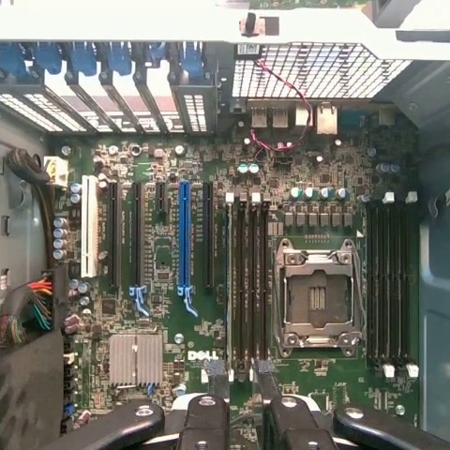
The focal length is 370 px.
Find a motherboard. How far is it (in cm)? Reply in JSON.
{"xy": [229, 250], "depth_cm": 32.1}
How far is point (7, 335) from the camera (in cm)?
25.1
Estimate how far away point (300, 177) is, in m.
0.33
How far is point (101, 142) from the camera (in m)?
0.33
